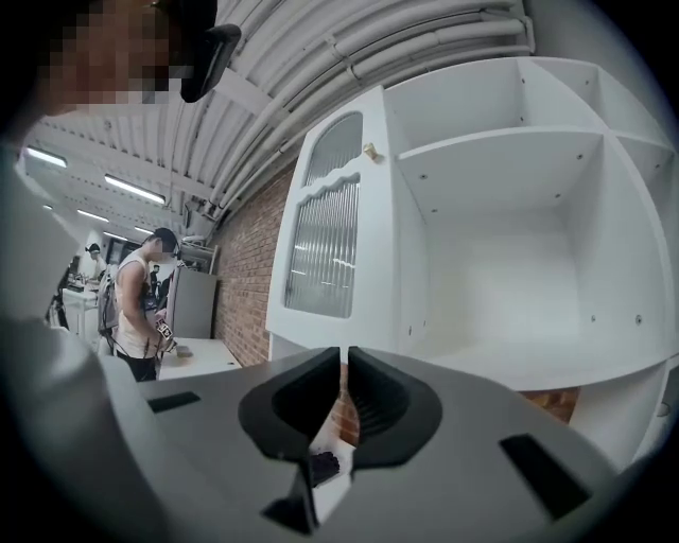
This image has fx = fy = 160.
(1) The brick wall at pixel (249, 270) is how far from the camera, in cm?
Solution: about 125.8 cm
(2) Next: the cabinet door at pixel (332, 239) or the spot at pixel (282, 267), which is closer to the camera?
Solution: the cabinet door at pixel (332, 239)
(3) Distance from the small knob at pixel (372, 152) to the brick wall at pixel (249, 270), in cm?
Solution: about 134.4 cm
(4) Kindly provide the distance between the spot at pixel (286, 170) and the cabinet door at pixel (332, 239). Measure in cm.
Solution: about 143.4 cm
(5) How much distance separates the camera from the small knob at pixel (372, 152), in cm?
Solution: about 23.0 cm
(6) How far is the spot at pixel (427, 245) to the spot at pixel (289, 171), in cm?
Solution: about 137.8 cm
